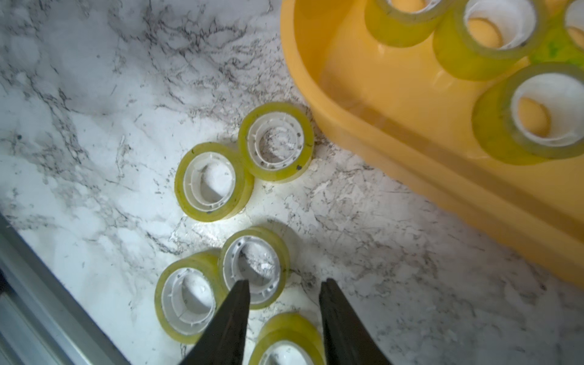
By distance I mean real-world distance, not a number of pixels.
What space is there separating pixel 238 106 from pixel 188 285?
0.410 feet

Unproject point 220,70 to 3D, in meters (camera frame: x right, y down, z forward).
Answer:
(-0.051, -0.079, 0.160)

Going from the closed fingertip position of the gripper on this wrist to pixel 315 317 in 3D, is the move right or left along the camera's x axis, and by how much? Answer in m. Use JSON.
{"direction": "right", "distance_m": 0.018}

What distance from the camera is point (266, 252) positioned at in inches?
5.44

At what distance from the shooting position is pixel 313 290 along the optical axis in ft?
0.429

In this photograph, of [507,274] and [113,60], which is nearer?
[507,274]

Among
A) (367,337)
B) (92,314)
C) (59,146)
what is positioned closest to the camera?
(367,337)

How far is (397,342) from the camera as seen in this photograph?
0.121m

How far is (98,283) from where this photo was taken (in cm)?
15.3

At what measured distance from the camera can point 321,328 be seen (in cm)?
12.8

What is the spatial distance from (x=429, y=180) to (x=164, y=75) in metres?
0.194

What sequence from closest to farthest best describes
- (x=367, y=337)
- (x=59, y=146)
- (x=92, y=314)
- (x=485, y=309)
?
(x=367, y=337)
(x=485, y=309)
(x=92, y=314)
(x=59, y=146)

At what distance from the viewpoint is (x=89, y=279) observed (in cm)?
15.5

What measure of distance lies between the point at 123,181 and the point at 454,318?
0.789 ft

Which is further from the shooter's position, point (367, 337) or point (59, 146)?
point (59, 146)

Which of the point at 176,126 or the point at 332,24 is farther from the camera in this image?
the point at 176,126

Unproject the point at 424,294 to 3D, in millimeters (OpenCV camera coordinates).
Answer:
(83, 64, 122)

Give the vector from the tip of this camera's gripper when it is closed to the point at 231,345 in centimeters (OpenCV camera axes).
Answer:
(-2.0, 0.4, -2.3)

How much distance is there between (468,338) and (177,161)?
0.214 metres

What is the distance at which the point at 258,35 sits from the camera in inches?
6.26

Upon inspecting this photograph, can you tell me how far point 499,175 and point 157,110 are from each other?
240mm

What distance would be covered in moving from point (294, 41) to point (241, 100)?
8.3 cm

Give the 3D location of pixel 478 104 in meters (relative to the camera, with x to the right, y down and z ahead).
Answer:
(0.116, -0.042, 0.122)

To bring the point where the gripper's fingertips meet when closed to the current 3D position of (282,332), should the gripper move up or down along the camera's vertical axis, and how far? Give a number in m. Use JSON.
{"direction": "down", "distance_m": 0.032}

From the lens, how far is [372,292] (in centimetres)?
12.6

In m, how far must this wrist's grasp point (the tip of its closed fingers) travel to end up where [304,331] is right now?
0.043

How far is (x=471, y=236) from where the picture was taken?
12.2cm
